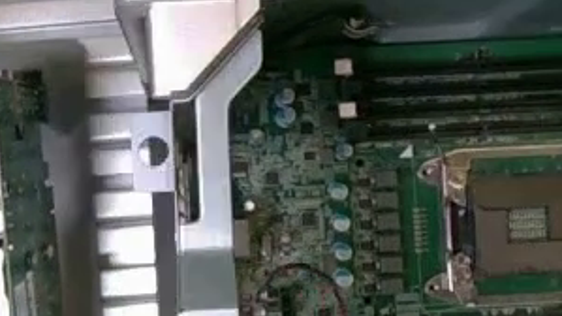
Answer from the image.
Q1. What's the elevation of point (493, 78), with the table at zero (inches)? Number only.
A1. 0.7

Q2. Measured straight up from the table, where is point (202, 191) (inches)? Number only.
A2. 6.0

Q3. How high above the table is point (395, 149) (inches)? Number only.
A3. 0.7

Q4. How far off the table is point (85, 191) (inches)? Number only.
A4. 0.0

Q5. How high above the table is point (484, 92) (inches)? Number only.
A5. 0.7

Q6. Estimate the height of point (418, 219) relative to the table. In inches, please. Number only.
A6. 0.6

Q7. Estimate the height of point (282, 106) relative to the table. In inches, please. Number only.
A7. 0.8

